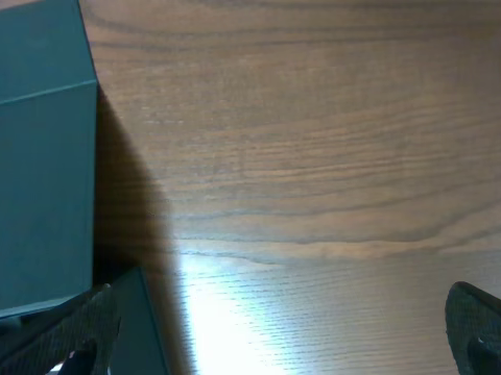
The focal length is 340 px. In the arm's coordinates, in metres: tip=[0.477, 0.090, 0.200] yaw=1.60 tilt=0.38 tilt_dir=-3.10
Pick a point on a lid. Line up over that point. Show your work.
Lid: at (14, 156)
Where the gripper would land: (279, 215)
Offset right in the image ≈ -0.218 m
Offset up in the image ≈ 0.049 m
Image right, in the arm's axes = (cos(yaw), sin(yaw)) = (cos(1.60), sin(1.60)) = (-0.029, 1.000)
Image up, in the arm's axes = (-sin(yaw), cos(yaw)) = (-1.000, -0.029)
Move = offset right × image right + offset up × image up = -0.218 × (-0.029, 1.000) + 0.049 × (-1.000, -0.029) = (-0.043, -0.219) m
New position = tip + move = (0.477, 0.090) + (-0.043, -0.219) = (0.434, -0.129) m
Distance to move = √((-0.043)² + (-0.219)²) = 0.223 m
Lined up before moving (within 0.02 m)? 0.223 ≥ 0.02, so no
